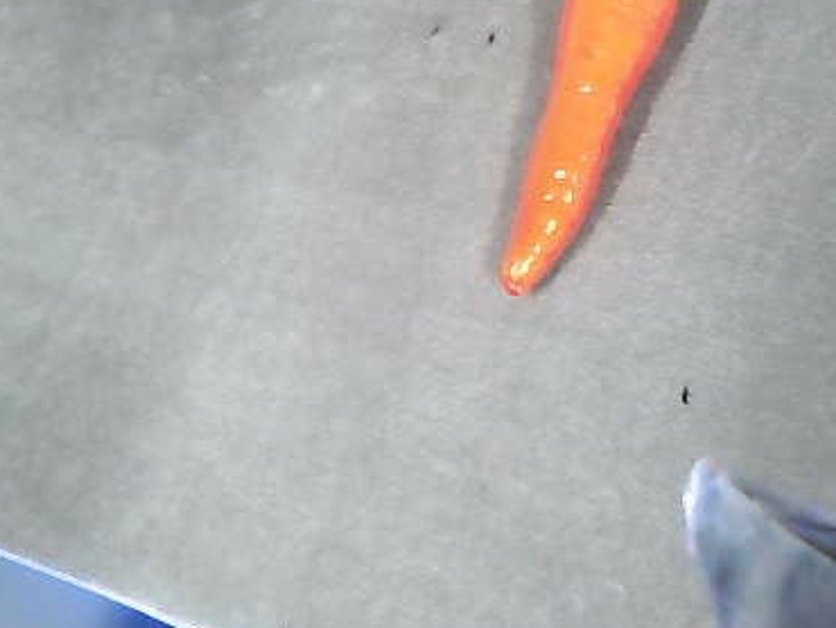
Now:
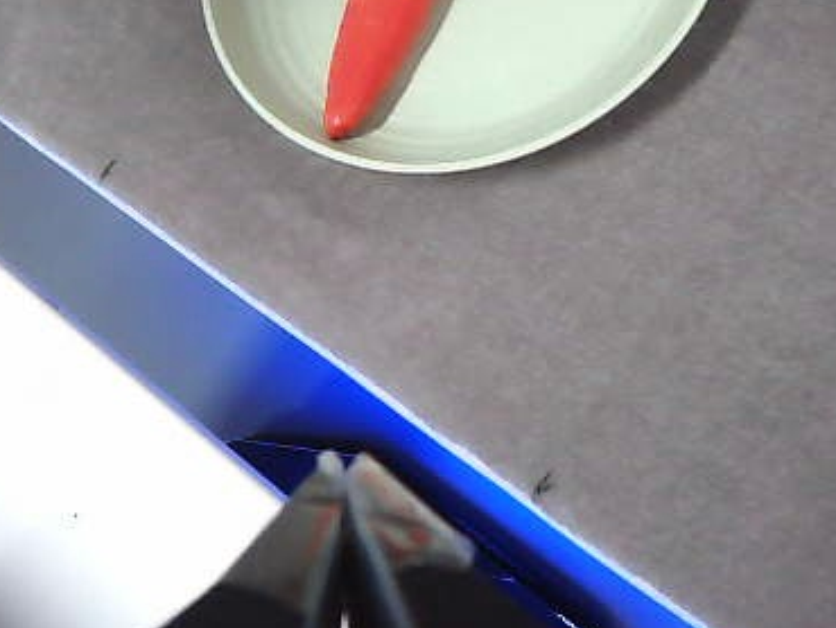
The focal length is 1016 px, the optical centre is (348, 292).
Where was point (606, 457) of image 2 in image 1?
[333, 598]
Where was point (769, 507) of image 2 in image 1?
[477, 600]
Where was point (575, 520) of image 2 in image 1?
out of view
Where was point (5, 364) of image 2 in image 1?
out of view
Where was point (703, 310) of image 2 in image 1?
[381, 437]
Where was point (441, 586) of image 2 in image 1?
on the gripper
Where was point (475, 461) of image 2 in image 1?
out of view
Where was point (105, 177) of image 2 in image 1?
out of view
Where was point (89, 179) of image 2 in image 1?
out of view
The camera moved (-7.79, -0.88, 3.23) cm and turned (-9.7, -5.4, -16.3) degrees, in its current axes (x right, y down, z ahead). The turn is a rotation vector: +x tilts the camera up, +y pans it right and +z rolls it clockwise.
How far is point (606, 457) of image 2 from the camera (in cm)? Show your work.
Match in image 1: (333, 598)
Lens distortion: small
Corrected for the turn = (333, 598) rotated by (9.7, 5.4, 16.3) degrees = (368, 417)
Disparity in x = 368 - 606 = -238 px
Pixels from centre = 368 - 348 = 20 px
Depth = (focal length * move right - pixels from centre * move ahead) / disparity = (1016 * (-7.79) - 20 * 3.23) / (-238) = (-7914.64 - 64.6) / (-238) = -7979.24 / (-238) = 33.5 cm
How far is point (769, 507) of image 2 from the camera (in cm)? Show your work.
Match in image 1: (477, 600)
Lens distortion: small
Corrected for the turn = (477, 600) rotated by (9.7, 5.4, 16.3) degrees = (502, 461)
Disparity in x = 502 - 769 = -267 px
Pixels from centre = 502 - 348 = 154 px
Depth = (focal length * move right - pixels from centre * move ahead) / disparity = (1016 * (-7.79) - 154 * 3.23) / (-267) = (-7914.64 - 497.42) / (-267) = -8412.06 / (-267) = 31.5 cm
